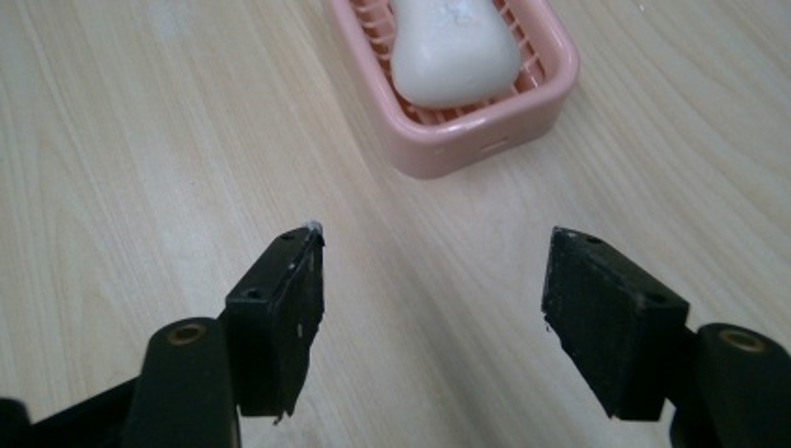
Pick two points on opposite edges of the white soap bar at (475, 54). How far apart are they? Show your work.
Real size ≈ 4.8 cm
Opposite edges: (394, 54), (519, 54)
Size in pixels = 519 − 394 = 125 px
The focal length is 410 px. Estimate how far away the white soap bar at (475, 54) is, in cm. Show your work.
Distance from the camera = focal length × real size / size in pixels = 410 × 4.8 / 125 = 15.7 cm
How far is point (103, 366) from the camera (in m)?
0.169
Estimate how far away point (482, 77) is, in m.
0.154
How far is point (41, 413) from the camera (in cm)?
16.5
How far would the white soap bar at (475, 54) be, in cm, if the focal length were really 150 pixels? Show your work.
Distance from the camera = focal length × real size / size in pixels = 150 × 4.8 / 125 = 5.8 cm
